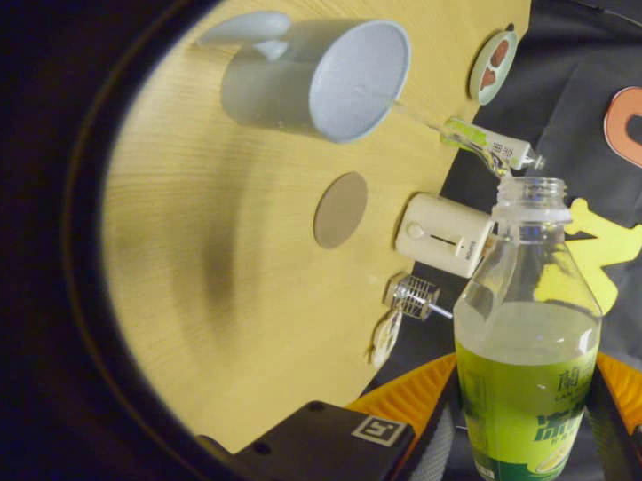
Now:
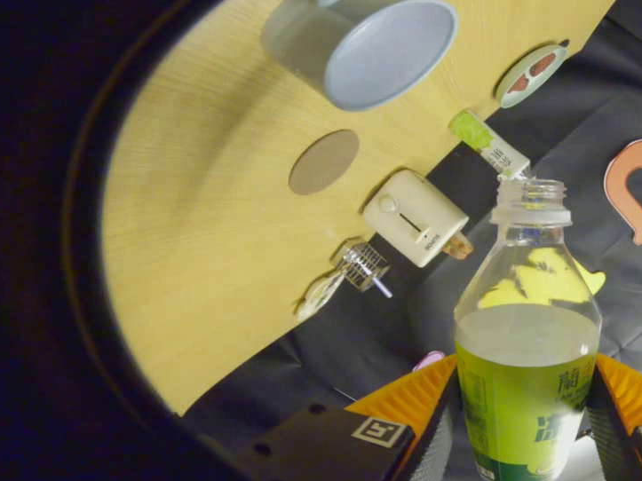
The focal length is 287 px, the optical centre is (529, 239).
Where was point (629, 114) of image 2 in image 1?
[601, 71]
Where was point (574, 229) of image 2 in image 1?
[597, 194]
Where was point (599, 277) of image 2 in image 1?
[639, 230]
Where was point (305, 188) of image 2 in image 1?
[333, 241]
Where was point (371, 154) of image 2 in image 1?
[381, 189]
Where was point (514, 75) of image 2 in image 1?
[479, 71]
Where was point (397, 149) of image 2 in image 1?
[403, 176]
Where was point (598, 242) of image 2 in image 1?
[625, 197]
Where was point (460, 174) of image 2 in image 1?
[470, 179]
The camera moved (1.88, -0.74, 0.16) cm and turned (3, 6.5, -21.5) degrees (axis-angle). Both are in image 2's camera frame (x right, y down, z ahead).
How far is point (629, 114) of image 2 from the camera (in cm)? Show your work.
Match in image 1: (601, 71)
Lens distortion: too large to triangulate
Depth by eye ≈ 73.3 cm
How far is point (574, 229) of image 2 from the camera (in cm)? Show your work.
Match in image 1: (597, 194)
Lens distortion: too large to triangulate
Depth by eye ≈ 81.4 cm
